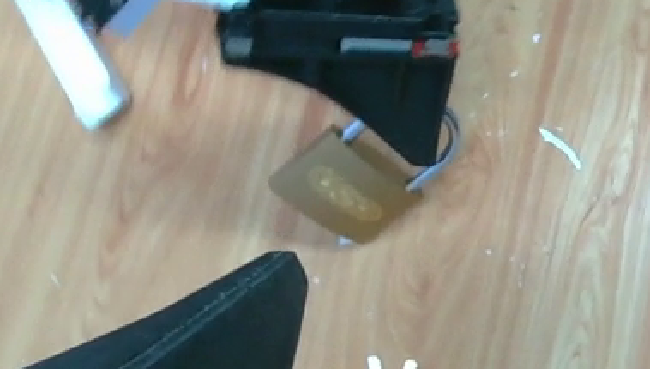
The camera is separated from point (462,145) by 43.2 centimeters.
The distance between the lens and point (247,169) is 48.0 centimeters.
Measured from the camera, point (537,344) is 38.2 centimeters away.
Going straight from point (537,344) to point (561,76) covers 15.7 centimeters.
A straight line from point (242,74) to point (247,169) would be 6.5 centimeters long.
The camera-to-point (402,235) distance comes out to 42.9 centimeters.
